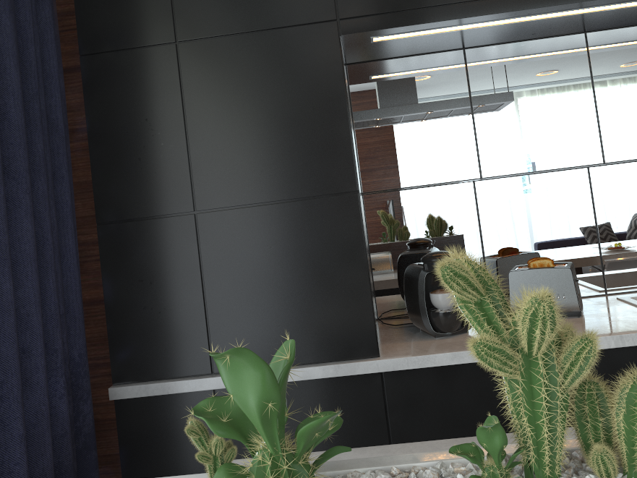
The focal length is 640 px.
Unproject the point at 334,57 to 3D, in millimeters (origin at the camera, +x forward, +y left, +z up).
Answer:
(2152, -55, 625)

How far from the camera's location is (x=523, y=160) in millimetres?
2588

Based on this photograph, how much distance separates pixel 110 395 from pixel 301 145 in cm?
107

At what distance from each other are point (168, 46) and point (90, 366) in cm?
115

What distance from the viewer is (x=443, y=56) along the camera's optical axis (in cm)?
259

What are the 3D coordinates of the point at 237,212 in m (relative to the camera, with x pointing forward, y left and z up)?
(2.21, 0.28, 0.09)

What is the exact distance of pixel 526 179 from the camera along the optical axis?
2.78m

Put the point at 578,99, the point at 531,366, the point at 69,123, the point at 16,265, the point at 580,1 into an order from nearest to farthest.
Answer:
the point at 531,366, the point at 16,265, the point at 580,1, the point at 69,123, the point at 578,99

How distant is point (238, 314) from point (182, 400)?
0.35m

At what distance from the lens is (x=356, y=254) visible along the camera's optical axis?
2.19m

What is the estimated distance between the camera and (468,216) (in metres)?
2.81

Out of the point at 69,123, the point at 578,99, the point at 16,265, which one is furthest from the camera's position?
the point at 578,99

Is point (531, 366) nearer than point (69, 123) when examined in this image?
Yes

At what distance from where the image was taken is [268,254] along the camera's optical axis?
2.21 meters

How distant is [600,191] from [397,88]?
39.5 inches

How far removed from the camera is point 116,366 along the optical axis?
2279 millimetres

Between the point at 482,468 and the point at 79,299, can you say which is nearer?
the point at 482,468

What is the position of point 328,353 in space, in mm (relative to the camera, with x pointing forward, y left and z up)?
(2216, -35, -385)

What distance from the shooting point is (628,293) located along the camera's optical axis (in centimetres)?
275

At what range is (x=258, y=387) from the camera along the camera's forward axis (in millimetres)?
708

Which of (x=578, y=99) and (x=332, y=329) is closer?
(x=332, y=329)

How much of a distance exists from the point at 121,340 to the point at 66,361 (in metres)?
0.23

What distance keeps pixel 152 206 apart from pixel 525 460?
174 centimetres
